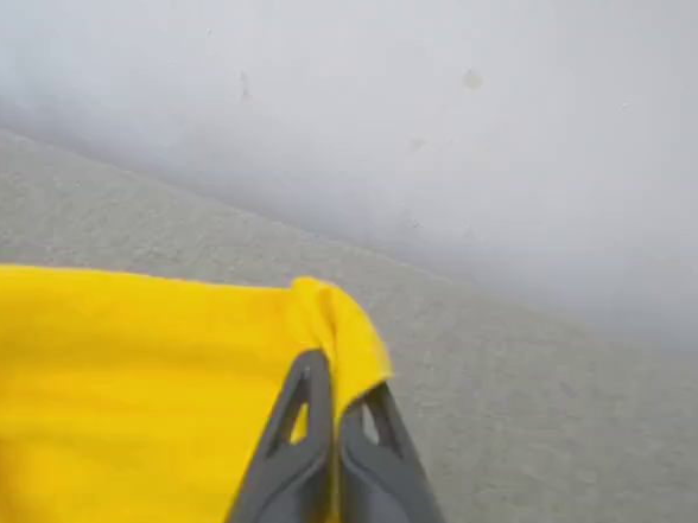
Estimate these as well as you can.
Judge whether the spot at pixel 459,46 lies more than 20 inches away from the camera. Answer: No.
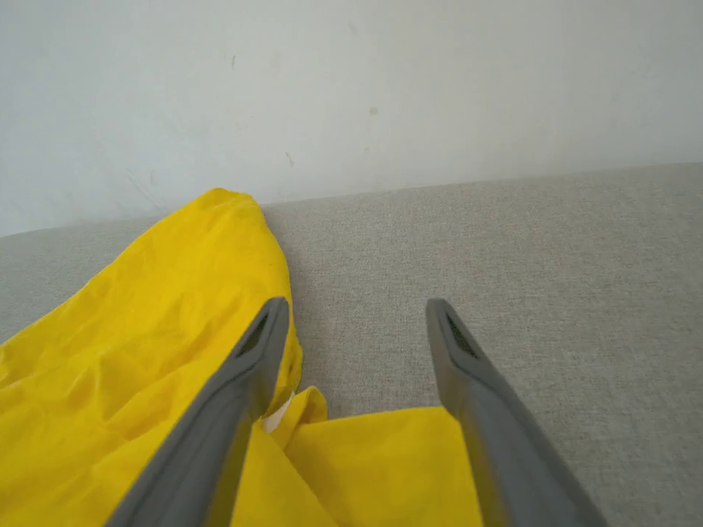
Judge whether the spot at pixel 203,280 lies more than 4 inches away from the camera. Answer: Yes.
